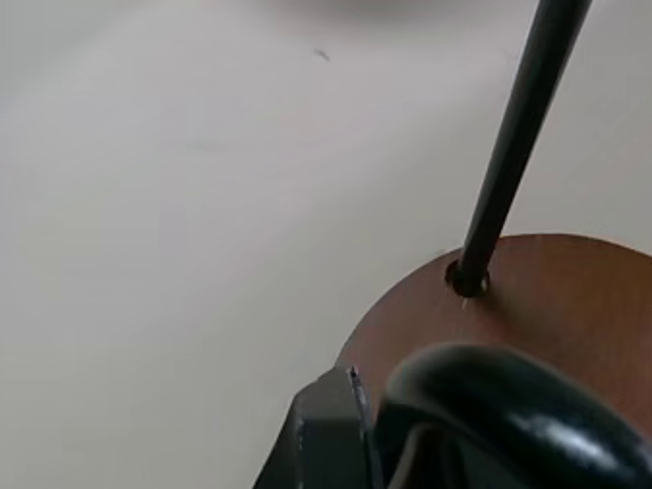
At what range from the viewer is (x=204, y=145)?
0.663 ft

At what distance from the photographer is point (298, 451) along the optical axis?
7.1 centimetres

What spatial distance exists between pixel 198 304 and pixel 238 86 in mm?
64

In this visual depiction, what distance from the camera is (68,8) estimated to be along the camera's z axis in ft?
0.731

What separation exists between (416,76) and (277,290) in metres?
0.072

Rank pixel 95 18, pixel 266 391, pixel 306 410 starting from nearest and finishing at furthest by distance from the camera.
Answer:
pixel 306 410
pixel 266 391
pixel 95 18

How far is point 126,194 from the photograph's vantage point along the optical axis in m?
0.196

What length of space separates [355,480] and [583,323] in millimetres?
116

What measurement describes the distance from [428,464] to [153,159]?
0.144 meters

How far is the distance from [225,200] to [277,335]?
39 mm

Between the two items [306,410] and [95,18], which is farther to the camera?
[95,18]

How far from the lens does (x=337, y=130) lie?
0.668ft

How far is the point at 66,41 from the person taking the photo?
218 millimetres

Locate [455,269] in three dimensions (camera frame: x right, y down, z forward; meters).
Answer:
(0.029, 0.006, 0.170)

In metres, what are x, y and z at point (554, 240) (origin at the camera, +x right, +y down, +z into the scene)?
(0.054, -0.001, 0.183)

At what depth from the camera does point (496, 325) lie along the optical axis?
0.540 ft

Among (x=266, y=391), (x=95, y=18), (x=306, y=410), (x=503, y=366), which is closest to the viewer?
(x=503, y=366)

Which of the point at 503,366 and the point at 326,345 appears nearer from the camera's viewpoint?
the point at 503,366

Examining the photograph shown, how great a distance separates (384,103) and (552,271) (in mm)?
64

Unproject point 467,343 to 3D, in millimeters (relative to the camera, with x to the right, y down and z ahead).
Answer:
(29, 21, 159)

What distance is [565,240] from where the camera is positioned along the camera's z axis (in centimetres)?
18.3

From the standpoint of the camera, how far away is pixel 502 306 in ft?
0.555

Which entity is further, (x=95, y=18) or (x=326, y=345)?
(x=95, y=18)
